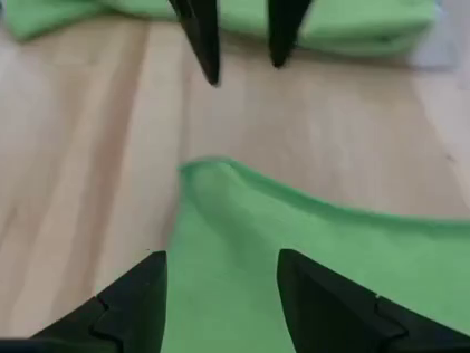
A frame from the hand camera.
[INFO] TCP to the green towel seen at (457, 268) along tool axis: 0.09 m
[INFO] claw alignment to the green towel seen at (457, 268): 0.15 m to the right, 0.05 m down
